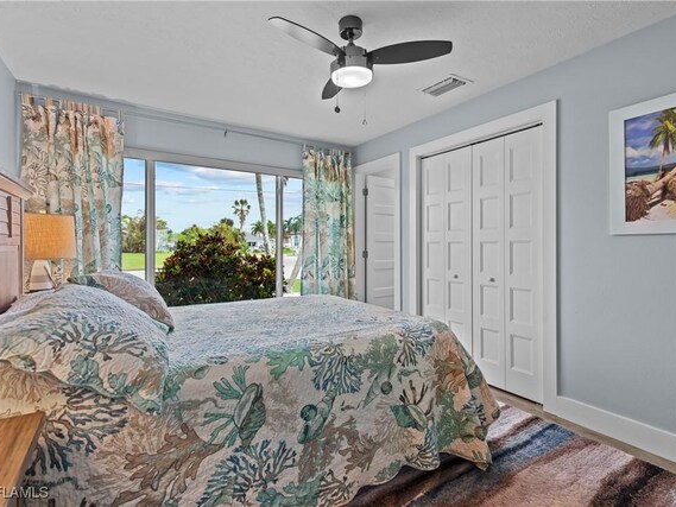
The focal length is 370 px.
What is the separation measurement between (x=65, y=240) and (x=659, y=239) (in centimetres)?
378

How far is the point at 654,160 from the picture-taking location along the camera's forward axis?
217 centimetres

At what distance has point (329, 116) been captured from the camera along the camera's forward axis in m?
3.77

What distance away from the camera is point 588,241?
251 cm

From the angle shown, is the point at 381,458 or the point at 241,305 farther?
the point at 241,305

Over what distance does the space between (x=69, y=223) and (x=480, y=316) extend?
3.36m

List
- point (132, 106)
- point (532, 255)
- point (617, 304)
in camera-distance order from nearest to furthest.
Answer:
point (617, 304) < point (532, 255) < point (132, 106)

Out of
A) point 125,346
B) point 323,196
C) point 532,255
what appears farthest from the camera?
point 323,196

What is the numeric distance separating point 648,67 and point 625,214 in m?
0.90

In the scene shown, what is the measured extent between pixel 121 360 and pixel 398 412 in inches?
48.8

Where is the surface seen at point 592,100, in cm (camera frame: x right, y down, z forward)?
(174, -105, 248)

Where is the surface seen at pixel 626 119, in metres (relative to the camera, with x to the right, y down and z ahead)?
(1.82, -0.85, 2.28)

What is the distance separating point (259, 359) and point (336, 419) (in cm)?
45

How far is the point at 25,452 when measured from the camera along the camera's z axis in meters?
0.87

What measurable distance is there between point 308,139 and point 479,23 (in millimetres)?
2652

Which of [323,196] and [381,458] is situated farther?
[323,196]

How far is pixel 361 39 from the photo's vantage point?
238cm

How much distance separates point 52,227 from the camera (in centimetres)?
248

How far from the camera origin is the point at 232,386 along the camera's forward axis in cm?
143

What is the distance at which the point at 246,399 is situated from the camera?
4.75ft

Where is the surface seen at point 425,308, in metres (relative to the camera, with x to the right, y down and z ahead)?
(0.95, 0.59, 3.96)

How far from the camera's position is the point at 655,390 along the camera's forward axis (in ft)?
7.16

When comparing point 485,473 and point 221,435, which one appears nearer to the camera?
point 221,435
